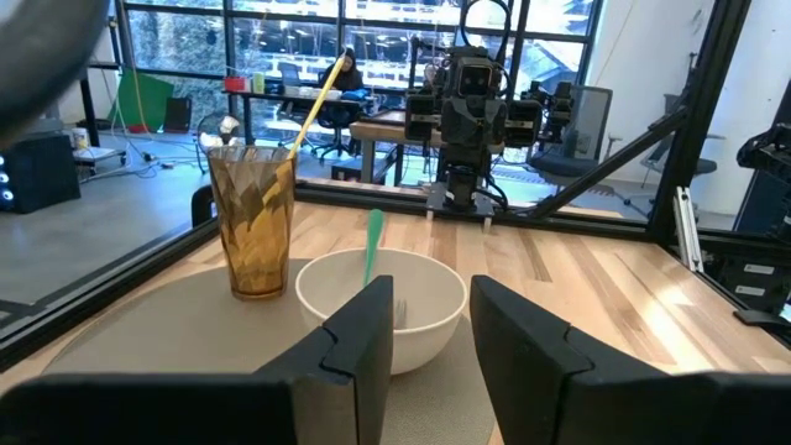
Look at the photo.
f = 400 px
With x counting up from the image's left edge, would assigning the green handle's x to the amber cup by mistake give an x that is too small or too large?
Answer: Too large
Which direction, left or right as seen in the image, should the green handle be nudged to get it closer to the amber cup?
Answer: Left
